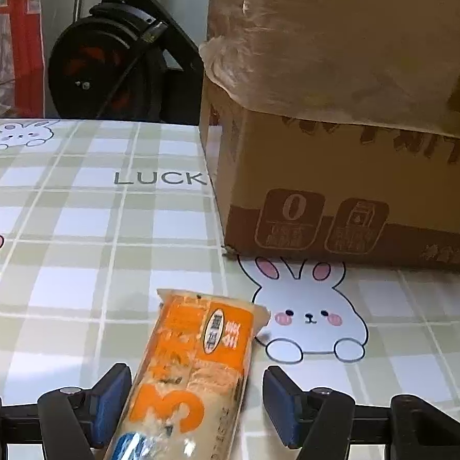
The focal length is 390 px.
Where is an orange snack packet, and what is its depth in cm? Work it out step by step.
Location: (192, 393)
Edges: (135, 378), (240, 410)
Size in pixels = sqrt((240 - 135)^2 + (410 - 378)^2) = 110 px
Physical size ≈ 4.4 cm
Depth = focal length * physical size / size in pixels = 390 * 4.4 / 110 = 15.6 cm
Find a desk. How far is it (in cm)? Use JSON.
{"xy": [22, 222], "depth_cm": 25.3}
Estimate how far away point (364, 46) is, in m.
0.144
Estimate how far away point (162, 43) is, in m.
0.942
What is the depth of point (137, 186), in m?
0.300
